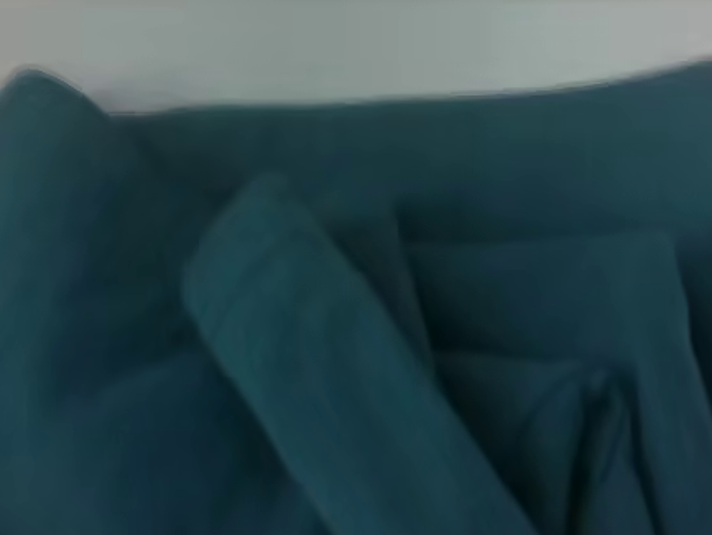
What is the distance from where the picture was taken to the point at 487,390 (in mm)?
223

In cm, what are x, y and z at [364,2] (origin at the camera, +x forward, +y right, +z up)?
(33.6, 0.3, 8.9)

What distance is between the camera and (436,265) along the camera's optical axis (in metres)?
0.262

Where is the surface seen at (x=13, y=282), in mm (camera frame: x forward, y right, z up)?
(257, -89, -4)

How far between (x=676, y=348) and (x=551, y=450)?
42 mm

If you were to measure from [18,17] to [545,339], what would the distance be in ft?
0.848

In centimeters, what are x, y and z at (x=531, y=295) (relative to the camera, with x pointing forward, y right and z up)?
(25.0, 4.3, -0.7)

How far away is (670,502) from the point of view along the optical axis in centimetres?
21.5

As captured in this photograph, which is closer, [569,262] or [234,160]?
[569,262]

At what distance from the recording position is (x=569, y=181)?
275mm

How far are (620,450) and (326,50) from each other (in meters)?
0.172

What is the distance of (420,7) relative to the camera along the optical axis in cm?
32.7

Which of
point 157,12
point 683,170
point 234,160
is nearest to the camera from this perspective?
point 683,170

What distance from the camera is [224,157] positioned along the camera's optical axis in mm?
313

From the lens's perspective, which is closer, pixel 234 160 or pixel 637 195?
pixel 637 195

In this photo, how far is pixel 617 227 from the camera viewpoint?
264 millimetres

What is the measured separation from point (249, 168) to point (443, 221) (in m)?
0.066

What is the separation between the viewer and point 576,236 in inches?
10.31

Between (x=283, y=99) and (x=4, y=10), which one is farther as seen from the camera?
(x=4, y=10)

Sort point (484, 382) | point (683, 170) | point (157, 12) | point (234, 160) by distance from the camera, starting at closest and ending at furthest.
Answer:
point (484, 382) < point (683, 170) < point (234, 160) < point (157, 12)

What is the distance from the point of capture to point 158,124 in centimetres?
32.5

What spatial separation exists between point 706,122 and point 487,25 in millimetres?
77

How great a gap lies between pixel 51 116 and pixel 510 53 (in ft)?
0.456
